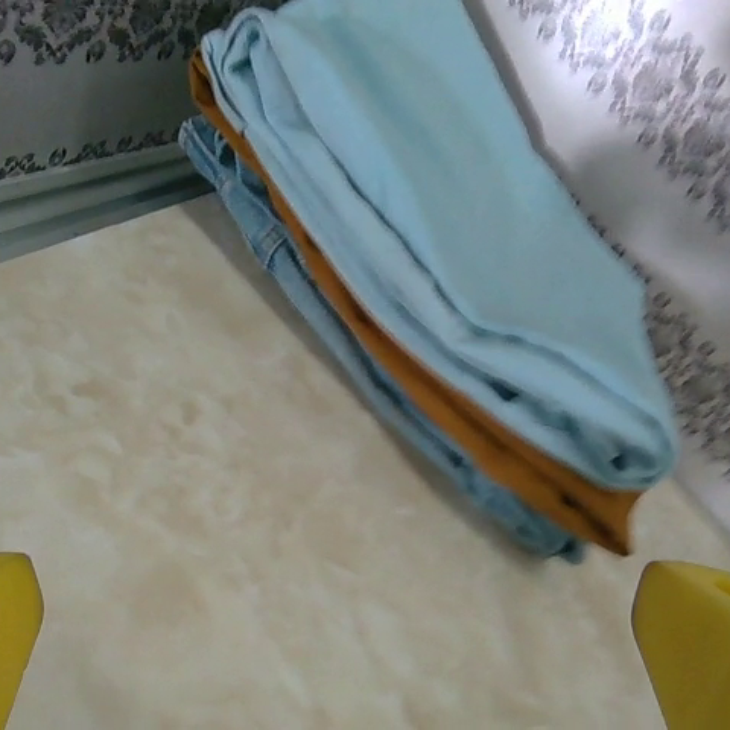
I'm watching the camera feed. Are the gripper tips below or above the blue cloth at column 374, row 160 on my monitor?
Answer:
below
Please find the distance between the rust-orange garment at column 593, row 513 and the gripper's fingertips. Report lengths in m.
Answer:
approximately 0.270 meters
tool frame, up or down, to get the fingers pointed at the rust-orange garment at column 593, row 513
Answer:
down
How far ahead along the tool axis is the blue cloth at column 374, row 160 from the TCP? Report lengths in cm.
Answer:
approximately 24.6 centimeters
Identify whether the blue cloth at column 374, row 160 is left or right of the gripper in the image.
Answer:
right
